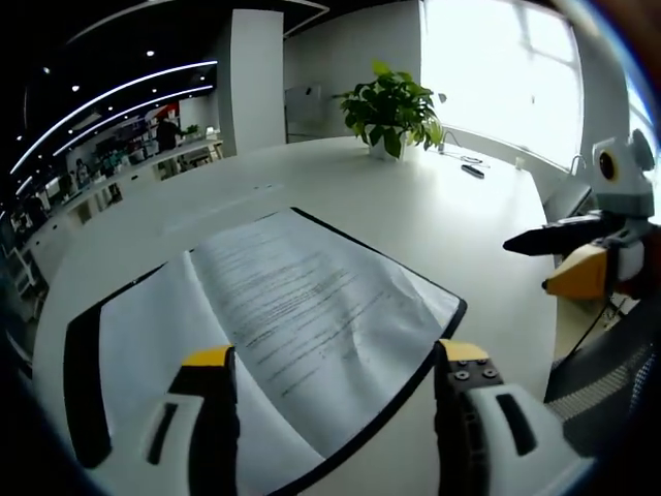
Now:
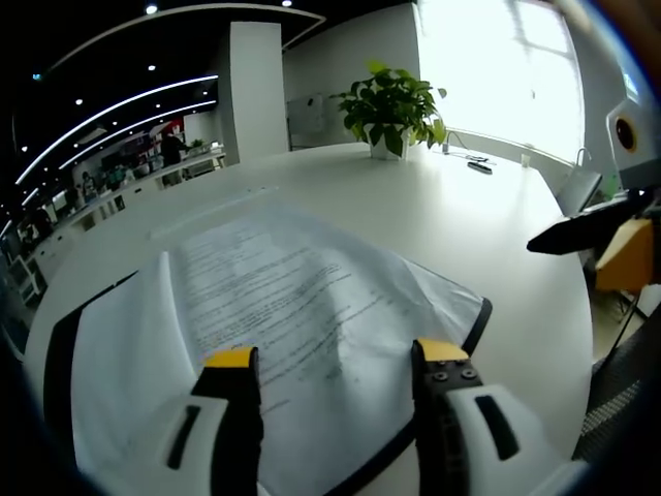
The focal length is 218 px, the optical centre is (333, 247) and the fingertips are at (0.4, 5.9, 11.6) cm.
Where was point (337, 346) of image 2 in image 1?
[352, 335]
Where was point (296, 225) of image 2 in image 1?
[310, 231]
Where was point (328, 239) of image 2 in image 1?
[338, 245]
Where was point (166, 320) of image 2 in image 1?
[202, 314]
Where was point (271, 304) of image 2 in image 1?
[294, 298]
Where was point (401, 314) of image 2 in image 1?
[398, 306]
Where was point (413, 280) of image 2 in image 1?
[408, 283]
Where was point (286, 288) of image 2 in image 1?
[306, 286]
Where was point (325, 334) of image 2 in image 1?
[341, 326]
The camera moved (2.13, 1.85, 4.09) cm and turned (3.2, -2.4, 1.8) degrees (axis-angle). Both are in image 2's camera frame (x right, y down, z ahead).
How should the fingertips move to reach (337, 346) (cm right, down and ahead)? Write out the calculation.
In image 1: (352, 335)
Lens distortion: small
Corrected for the turn = (352, 335) rotated by (-3.2, 2.4, -1.8) degrees = (365, 349)
Shift in x = 365 - 337 = 28 px
Pixels from centre = 365 - 333 = 32 px
Depth = (focal length × move right - pixels from centre × move ahead) / shift = (218 × 2.13 - 32 × 4.09) / 28 = (464.34 - 130.88) / 28 = 333.46 / 28 = 11.9 cm
Right of the camera ≈ 0.3 cm
Down from the camera ≈ 5.8 cm
From the fingertips = (right, down, depth) - fingertips = (0.3, 5.8, 11.9) - (0.4, 5.9, 11.6) = (-0.1, -0.1, 0.3) cm
Between the fingers? yes
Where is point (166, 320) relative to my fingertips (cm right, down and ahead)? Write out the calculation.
In image 1: (202, 314)
Lens distortion: too large to triangulate
Depth by eye ≈ 13.4 cm
Right of the camera ≈ -13.8 cm
Down from the camera ≈ 6.1 cm
From the fingertips = (right, down, depth) - fingertips = (-13.8, 6.1, 13.4) - (0.4, 5.9, 11.6) = (-14.2, 0.2, 1.8) cm
Between the fingers? no
